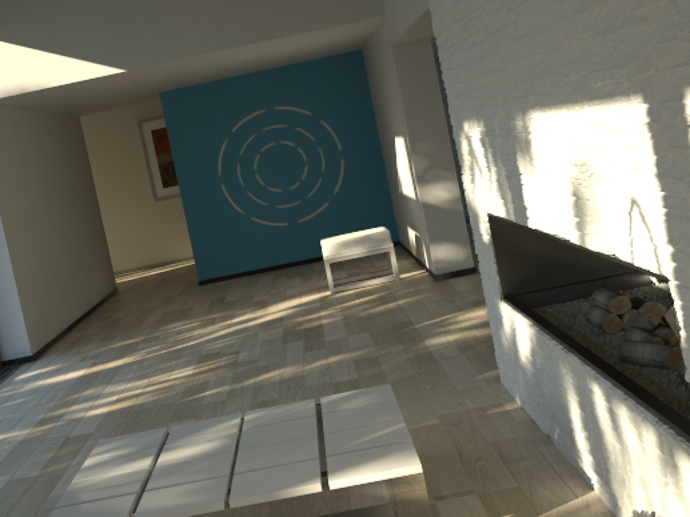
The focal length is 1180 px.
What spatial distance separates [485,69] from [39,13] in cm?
596

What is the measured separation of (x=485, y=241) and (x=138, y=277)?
1097 centimetres

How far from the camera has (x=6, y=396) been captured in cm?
825

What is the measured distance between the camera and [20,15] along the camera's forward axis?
9.46 m

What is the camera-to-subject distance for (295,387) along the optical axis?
6666 mm

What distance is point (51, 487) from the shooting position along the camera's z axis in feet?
17.9

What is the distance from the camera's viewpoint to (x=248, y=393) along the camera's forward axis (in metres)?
6.73

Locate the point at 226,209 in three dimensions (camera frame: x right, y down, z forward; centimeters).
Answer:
(-132, -54, 1311)

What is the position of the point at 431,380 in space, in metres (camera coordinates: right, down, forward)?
(0.44, 0.63, 6.18)

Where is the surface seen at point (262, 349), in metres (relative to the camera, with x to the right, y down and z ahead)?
(-0.57, 0.63, 8.13)

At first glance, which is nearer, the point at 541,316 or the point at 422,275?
the point at 541,316

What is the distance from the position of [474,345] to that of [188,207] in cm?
678

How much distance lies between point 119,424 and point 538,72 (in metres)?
3.78

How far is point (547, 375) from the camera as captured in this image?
446 centimetres

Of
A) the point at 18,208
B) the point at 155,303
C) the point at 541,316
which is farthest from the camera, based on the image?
the point at 155,303

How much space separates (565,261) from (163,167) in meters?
12.2

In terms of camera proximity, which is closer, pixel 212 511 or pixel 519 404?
pixel 212 511

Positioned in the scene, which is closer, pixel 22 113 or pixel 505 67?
pixel 505 67

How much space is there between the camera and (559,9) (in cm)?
316

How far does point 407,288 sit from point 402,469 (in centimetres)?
611

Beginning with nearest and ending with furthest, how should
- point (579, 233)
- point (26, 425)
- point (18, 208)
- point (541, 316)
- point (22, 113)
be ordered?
point (579, 233), point (541, 316), point (26, 425), point (18, 208), point (22, 113)

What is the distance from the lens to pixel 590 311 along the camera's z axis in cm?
465

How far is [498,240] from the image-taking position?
17.3 feet
